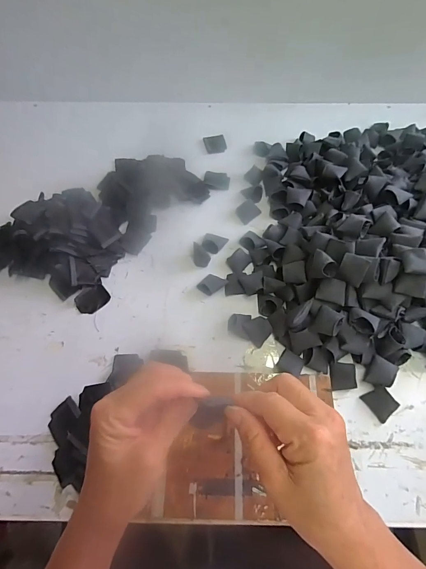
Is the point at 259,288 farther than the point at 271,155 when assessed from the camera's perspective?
No

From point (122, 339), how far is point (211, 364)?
150 millimetres

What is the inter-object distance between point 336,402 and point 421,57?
76.8 centimetres

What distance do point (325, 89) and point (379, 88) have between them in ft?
0.46

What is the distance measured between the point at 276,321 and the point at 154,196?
0.35 metres

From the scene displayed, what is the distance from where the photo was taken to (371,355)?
49.4 centimetres

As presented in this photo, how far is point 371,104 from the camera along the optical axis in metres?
0.83

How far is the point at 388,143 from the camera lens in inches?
28.59

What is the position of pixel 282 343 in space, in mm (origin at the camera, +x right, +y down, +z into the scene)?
(108, 91, 510)

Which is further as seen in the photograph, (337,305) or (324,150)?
(324,150)

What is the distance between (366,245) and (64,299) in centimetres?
49.6

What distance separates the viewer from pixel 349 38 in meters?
0.76

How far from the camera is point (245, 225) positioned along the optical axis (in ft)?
2.10

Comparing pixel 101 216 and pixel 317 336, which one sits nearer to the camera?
pixel 317 336

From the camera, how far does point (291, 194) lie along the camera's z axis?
0.62 meters

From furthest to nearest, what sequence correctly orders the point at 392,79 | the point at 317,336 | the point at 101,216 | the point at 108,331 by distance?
the point at 392,79, the point at 101,216, the point at 108,331, the point at 317,336

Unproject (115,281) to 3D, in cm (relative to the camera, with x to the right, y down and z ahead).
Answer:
(-17.1, -0.5, 57.8)

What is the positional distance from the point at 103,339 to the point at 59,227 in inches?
7.87

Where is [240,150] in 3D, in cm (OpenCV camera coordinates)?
(6.2, -30.1, 74.0)

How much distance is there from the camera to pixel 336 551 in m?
0.20

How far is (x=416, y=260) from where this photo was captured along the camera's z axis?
46.3cm

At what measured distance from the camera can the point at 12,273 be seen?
0.58 metres

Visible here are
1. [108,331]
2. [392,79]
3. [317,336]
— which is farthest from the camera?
[392,79]
